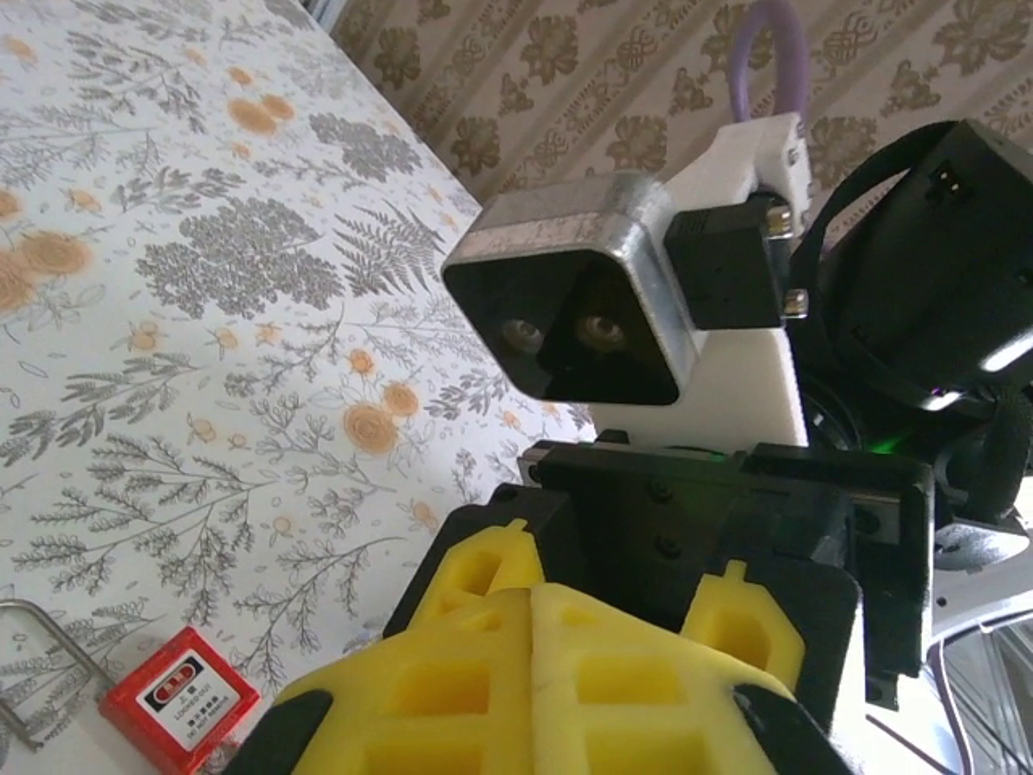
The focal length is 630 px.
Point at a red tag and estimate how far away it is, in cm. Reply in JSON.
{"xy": [184, 698], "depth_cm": 25.1}
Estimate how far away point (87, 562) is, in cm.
27.4
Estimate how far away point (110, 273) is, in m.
0.361
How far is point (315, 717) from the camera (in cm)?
6.1
